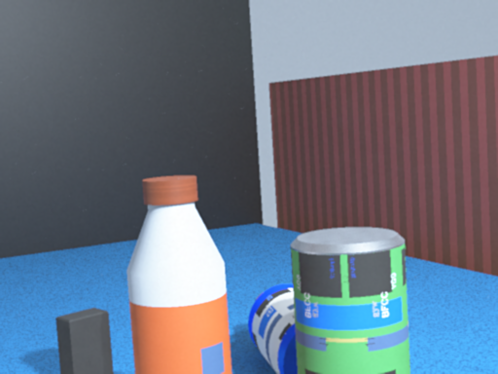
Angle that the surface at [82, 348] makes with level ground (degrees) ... 90
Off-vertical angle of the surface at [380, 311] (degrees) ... 0
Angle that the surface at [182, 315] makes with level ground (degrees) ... 90
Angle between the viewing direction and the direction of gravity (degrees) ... 84
